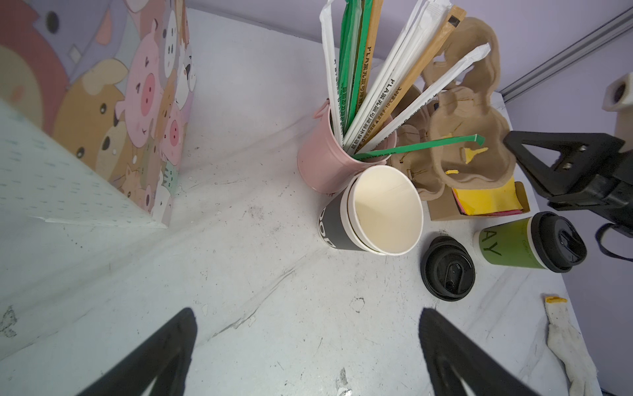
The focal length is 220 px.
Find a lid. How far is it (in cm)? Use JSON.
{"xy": [447, 270], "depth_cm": 36.0}
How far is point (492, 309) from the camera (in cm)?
41.4
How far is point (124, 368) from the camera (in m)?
0.062
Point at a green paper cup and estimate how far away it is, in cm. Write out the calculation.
Pixel: (537, 242)
Endpoints: (527, 267), (533, 216)
Apparent size = √((533 - 527)² + (267 - 216)²) = 51 px
Real size ≈ 8.0 cm
Distance = focal length × real size / apparent size = 220 × 8.0 / 51 = 34.5 cm
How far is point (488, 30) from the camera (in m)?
0.223
